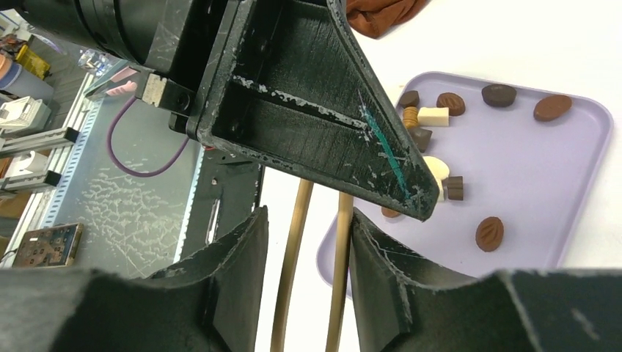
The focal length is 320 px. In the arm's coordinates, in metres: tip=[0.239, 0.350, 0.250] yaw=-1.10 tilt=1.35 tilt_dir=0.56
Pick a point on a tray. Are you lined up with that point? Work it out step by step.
Tray: at (525, 160)
Where the gripper would land if lowered vertically: (306, 212)
Offset right in the image ≈ 0.164 m
Offset up in the image ≈ 0.113 m
Image right, in the arm's axes = (cos(yaw), sin(yaw)) = (cos(-1.10), sin(-1.10)) = (0.454, -0.891)
Image up, in the arm's axes = (-sin(yaw), cos(yaw)) = (0.891, 0.454)
Move = offset right * image right + offset up * image up = 0.164 * (0.454, -0.891) + 0.113 * (0.891, 0.454) = (0.175, -0.095) m
Target = tip + move = (0.239, 0.350) + (0.175, -0.095) = (0.414, 0.255) m
Length of the move = sqrt(0.175^2 + (-0.095)^2) = 0.199 m
Lined up (within 0.02 m)? 0.199 >= 0.02, so no
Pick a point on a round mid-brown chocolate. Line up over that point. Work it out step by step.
Round mid-brown chocolate: at (488, 235)
Where the gripper would land if lowered vertically: (306, 212)
Offset right in the image ≈ 0.110 m
Offset up in the image ≈ 0.034 m (measured in the arm's xy plane; from this camera angle, the point appears below the landing spot)
Image right, in the arm's axes = (cos(yaw), sin(yaw)) = (cos(-1.10), sin(-1.10)) = (0.454, -0.891)
Image up, in the arm's axes = (-sin(yaw), cos(yaw)) = (0.891, 0.454)
Move = offset right * image right + offset up * image up = 0.110 * (0.454, -0.891) + 0.034 * (0.891, 0.454) = (0.080, -0.083) m
Target = tip + move = (0.239, 0.350) + (0.080, -0.083) = (0.319, 0.267) m
Length of the move = sqrt(0.080^2 + (-0.083)^2) = 0.115 m
Lined up already (within 0.02 m)? 0.115 >= 0.02, so no
